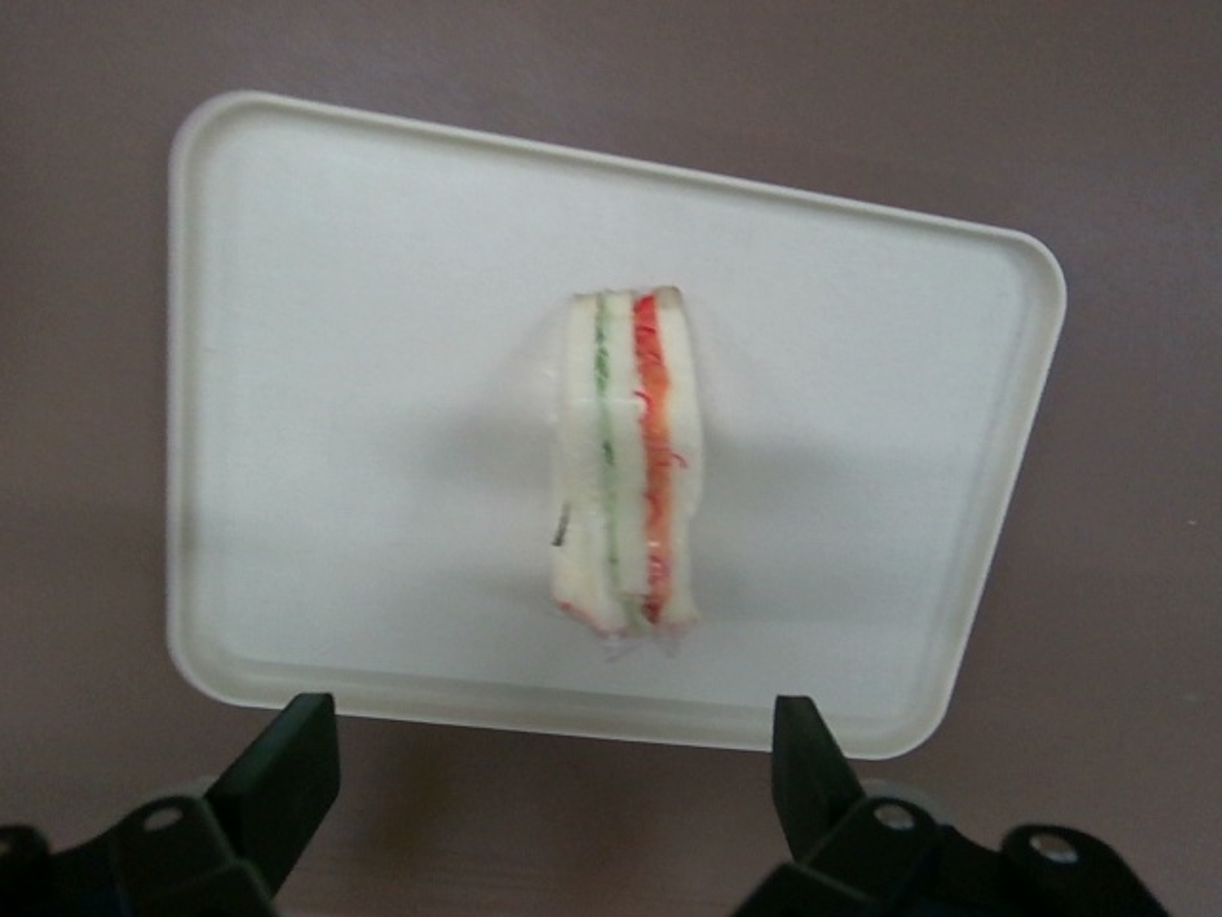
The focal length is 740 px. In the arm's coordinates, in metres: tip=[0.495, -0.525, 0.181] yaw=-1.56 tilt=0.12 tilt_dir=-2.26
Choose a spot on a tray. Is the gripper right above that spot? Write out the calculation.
Tray: pixel (375, 268)
Spot straight below the gripper: (550, 487)
Error right in the picture ≈ -0.070 m
Error up in the picture ≈ 0.099 m
Picture right, in the arm's axes = (cos(yaw), sin(yaw)) = (cos(-1.56), sin(-1.56)) = (0.011, -1.000)
Picture up, in the arm's axes = (-sin(yaw), cos(yaw)) = (1.000, 0.011)
Move = error right × picture right + error up × picture up = -0.070 × (0.011, -1.000) + 0.099 × (1.000, 0.011) = (0.098, 0.071) m
Target = tip + move = (0.495, -0.525) + (0.098, 0.071) = (0.593, -0.454) m
Length of the move = √(0.098² + 0.071²) = 0.121 m
Lined up (within 0.02 m)? 0.121 ≥ 0.02, so no
